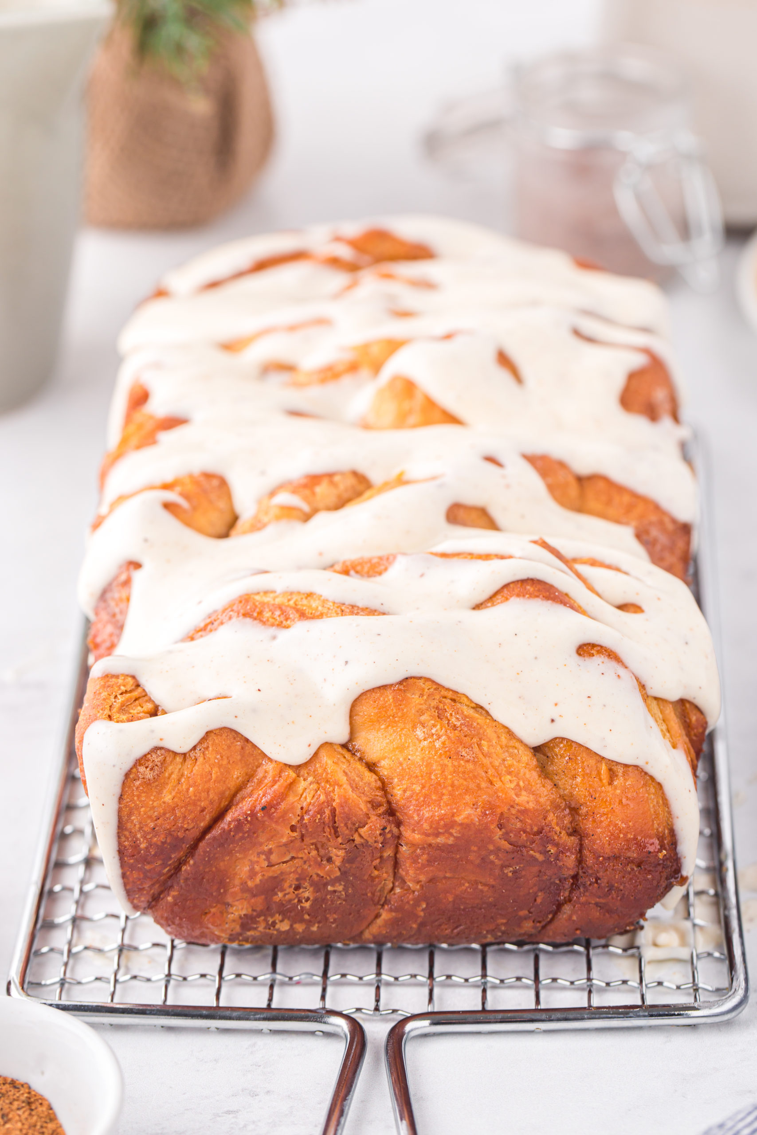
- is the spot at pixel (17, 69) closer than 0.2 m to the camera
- No.
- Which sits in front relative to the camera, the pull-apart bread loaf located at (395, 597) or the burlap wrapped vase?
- The pull-apart bread loaf.
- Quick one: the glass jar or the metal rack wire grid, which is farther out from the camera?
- The glass jar.
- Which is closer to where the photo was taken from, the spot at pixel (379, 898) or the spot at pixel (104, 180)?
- The spot at pixel (379, 898).
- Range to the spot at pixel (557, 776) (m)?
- 0.356 m.
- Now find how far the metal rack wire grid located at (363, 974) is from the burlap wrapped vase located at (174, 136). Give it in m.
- 0.289 m.
